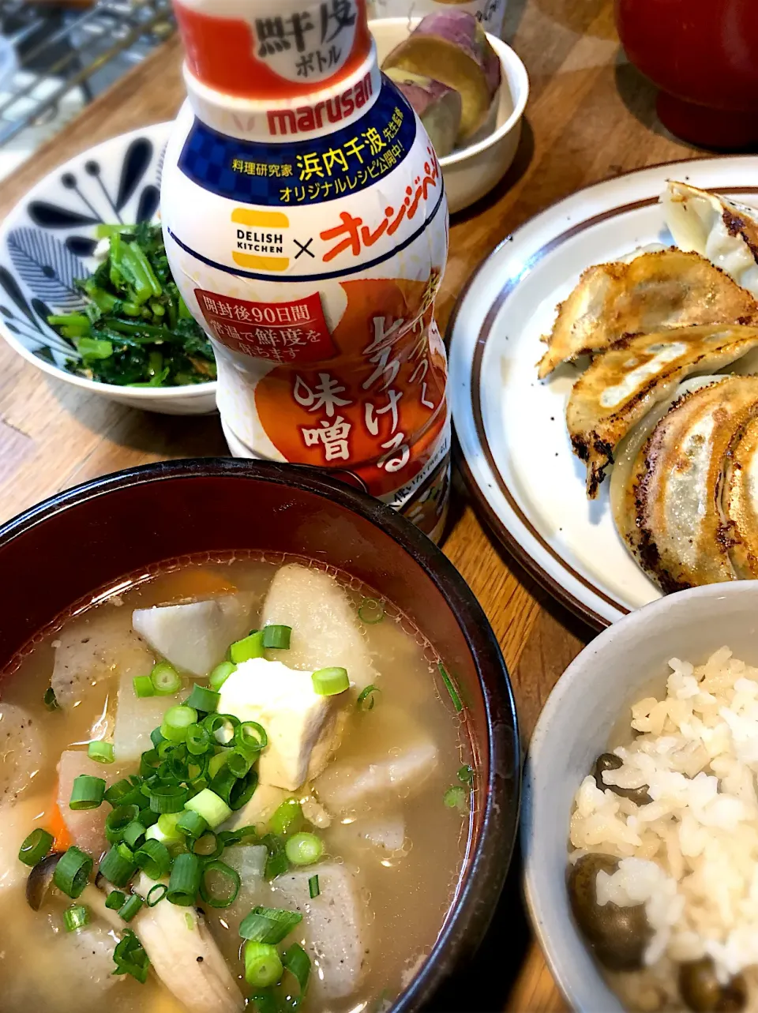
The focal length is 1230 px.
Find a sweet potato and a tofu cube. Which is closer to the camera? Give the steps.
Sweet potato: at (453, 63), depth ≈ 41.5 cm
Tofu cube: at (285, 719), depth ≈ 28.2 cm
Comparison: 28.2 < 41.5
Closer: tofu cube
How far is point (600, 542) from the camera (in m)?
0.35
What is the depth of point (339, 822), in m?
0.29
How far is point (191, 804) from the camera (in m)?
0.28
